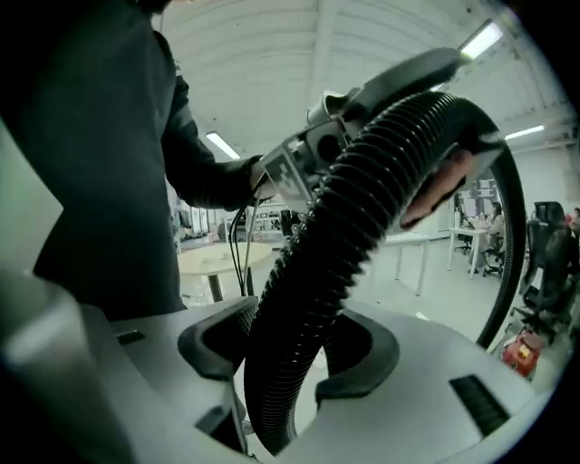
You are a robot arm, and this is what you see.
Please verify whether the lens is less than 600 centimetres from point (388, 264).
yes
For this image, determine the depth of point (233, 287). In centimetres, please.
202.8 centimetres
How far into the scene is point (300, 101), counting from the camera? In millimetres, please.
1772 millimetres
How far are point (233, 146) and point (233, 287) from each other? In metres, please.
3.145 metres
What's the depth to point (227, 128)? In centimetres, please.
225.1 centimetres
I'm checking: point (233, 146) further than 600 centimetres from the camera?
no
